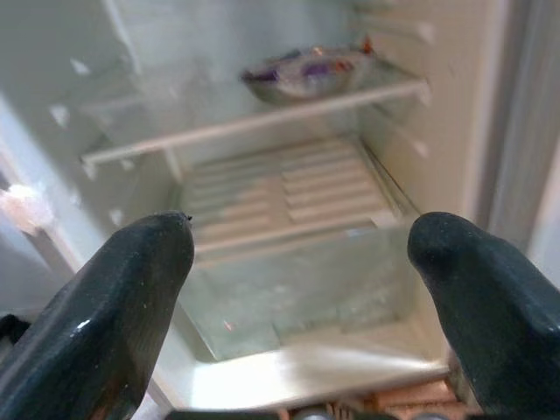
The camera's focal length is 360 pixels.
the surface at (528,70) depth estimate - 258 millimeters
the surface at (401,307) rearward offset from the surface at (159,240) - 511 millimeters
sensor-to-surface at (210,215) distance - 528 millimeters
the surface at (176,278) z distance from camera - 92 millimeters
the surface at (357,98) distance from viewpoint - 384 millimeters
